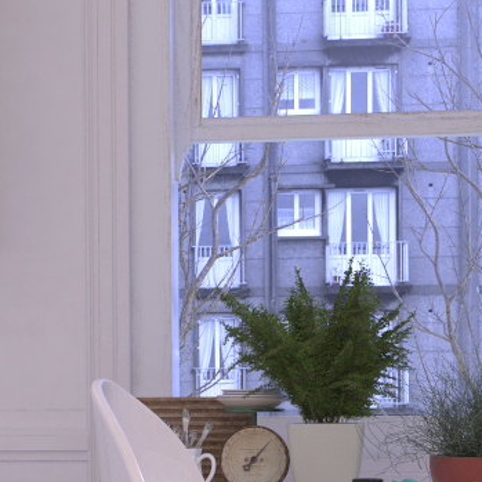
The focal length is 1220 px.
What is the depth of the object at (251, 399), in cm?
277.5
